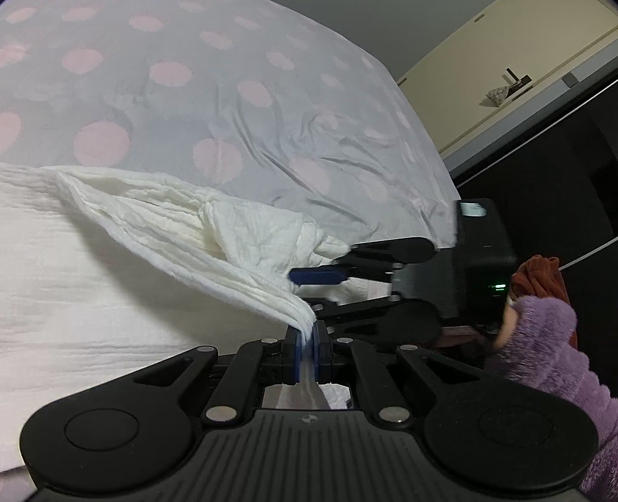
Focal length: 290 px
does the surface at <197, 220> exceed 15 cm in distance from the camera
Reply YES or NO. YES
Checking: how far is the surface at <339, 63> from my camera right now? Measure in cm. 73.7
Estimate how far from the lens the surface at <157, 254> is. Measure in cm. 16.1
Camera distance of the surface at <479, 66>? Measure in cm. 145.7
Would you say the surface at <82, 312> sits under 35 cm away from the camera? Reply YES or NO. YES
